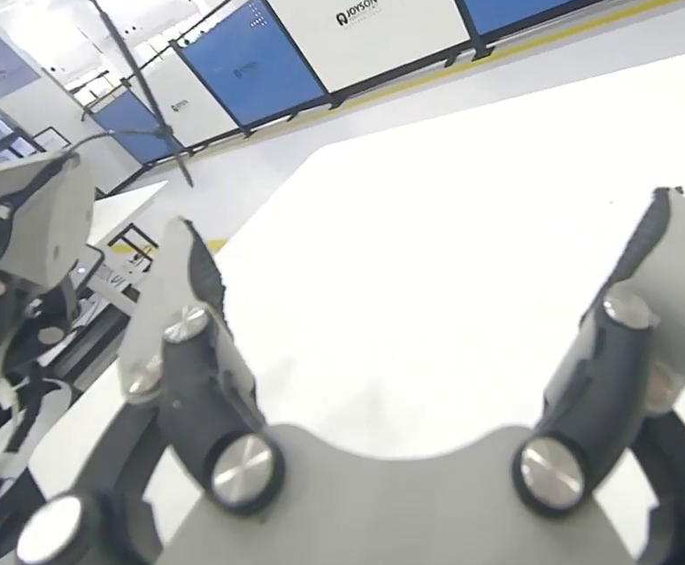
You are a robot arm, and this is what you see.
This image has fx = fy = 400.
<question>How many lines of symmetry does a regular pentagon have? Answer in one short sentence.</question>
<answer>A regular pentagon has five lines of symmetry.</answer>
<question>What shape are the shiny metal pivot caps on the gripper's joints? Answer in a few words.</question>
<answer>Round, like discs</answer>
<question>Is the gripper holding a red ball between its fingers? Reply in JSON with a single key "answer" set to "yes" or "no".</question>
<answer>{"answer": "no"}</answer>
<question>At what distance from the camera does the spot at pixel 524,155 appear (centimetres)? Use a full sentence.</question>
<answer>By my estimate, the spot at pixel 524,155 is 37.3 cm from the camera.</answer>
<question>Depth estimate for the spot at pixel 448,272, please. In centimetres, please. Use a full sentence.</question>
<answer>Seen from the camera, the spot at pixel 448,272 lies at a depth of 34.8 cm.</answer>
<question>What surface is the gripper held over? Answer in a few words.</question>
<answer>A plain white tabletop</answer>
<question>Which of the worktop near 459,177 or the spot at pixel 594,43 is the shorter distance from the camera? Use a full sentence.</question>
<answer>Of the worktop near 459,177 and the spot at pixel 594,43, the lower depth value goes to the worktop near 459,177.</answer>
